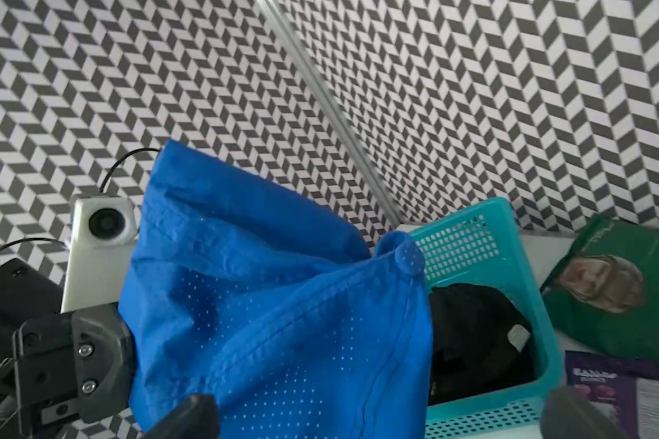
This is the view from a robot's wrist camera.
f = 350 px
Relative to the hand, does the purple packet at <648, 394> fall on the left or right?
right
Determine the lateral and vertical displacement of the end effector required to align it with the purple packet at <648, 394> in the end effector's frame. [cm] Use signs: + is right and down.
(28.7, 22.5)
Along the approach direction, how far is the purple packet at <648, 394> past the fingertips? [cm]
16.7
